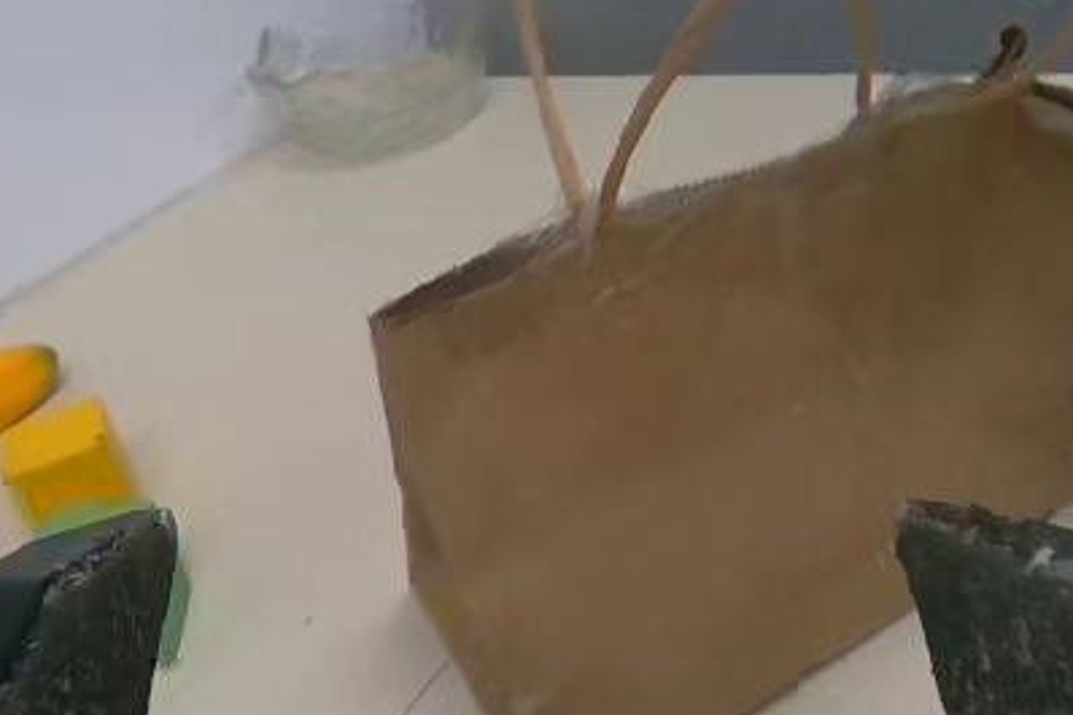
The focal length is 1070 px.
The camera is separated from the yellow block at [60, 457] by 40.2 centimeters.
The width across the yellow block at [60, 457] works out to 4.4 centimeters.
